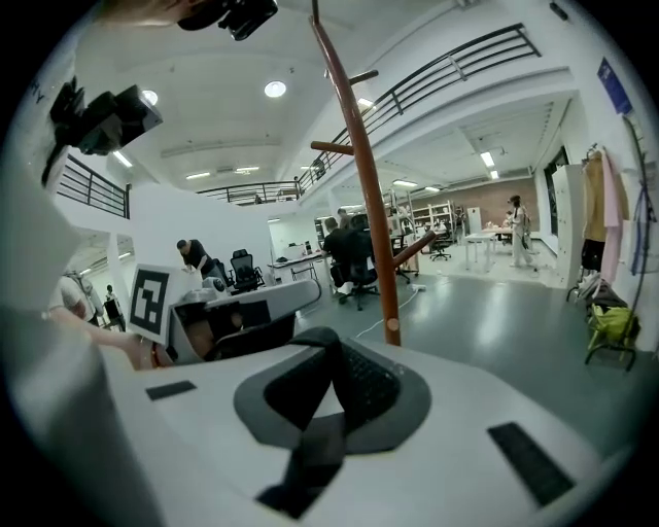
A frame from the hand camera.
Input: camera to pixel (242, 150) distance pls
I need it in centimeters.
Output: Approximately 594.9cm
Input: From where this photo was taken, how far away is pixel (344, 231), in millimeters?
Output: Approximately 1947mm
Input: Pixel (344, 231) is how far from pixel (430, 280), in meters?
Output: Approximately 1.915m
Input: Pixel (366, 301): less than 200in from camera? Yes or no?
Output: Yes
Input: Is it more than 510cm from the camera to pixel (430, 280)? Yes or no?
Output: No
